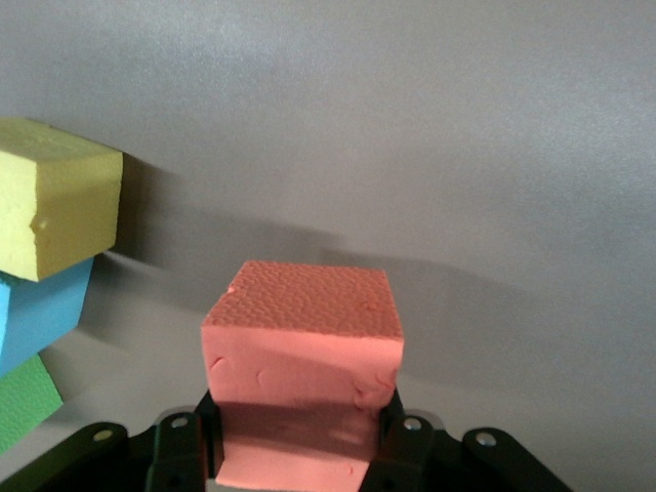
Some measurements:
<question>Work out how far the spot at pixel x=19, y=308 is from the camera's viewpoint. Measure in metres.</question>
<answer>0.204 metres</answer>
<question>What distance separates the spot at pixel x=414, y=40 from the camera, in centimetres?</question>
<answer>18.3 centimetres</answer>
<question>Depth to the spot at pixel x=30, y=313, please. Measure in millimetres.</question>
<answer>213 millimetres</answer>
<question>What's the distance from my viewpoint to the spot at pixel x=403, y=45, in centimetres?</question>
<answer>18.5 centimetres</answer>
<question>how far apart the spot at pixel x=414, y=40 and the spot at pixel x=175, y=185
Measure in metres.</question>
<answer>0.146 metres</answer>
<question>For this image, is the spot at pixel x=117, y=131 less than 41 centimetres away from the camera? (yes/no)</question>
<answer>Yes</answer>
